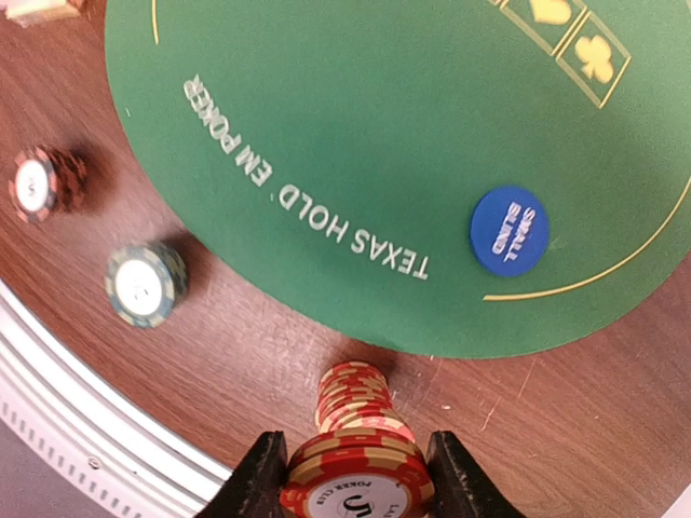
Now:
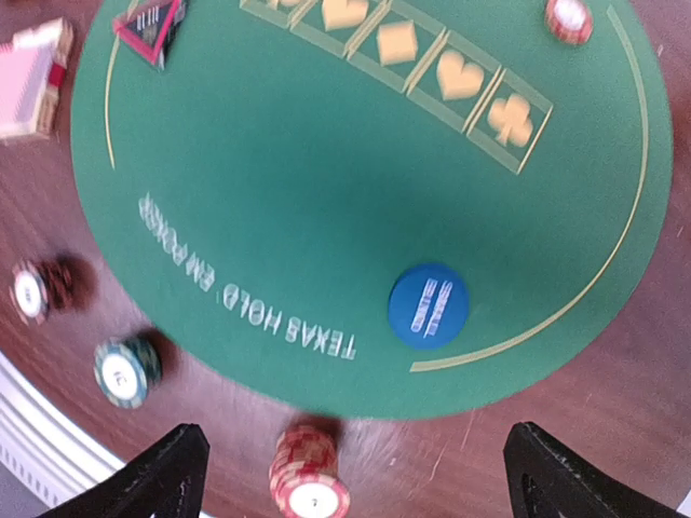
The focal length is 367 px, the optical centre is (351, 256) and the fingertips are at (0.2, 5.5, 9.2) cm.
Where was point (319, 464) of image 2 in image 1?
[382, 402]
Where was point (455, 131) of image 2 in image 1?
[544, 53]
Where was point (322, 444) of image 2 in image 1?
[379, 379]
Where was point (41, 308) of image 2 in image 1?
[47, 200]
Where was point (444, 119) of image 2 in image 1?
[535, 39]
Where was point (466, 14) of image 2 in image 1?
out of view
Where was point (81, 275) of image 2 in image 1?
[98, 168]
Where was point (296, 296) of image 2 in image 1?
[366, 205]
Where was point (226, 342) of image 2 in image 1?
[276, 250]
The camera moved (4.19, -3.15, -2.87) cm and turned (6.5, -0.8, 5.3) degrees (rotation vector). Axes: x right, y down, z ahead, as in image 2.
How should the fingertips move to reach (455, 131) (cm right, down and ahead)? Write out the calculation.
Same point in image 1: (544, 53)
Lens distortion: too large to triangulate
Depth ~ 21.3 cm
Right of the camera ~ 6.5 cm
Down from the camera ~ -7.8 cm
From the fingertips = (right, down, depth) - fingertips = (6.5, -7.8, 21.3) - (0.2, 5.5, 9.2) = (6.3, -13.3, 12.1) cm
Between the fingers? no
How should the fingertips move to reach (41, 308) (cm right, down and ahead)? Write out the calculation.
Same point in image 1: (47, 200)
Lens distortion: too large to triangulate
Depth ~ 17.6 cm
Right of the camera ~ -19.9 cm
Down from the camera ~ 3.3 cm
From the fingertips = (right, down, depth) - fingertips = (-19.9, 3.3, 17.6) - (0.2, 5.5, 9.2) = (-20.1, -2.2, 8.4) cm
Between the fingers? no
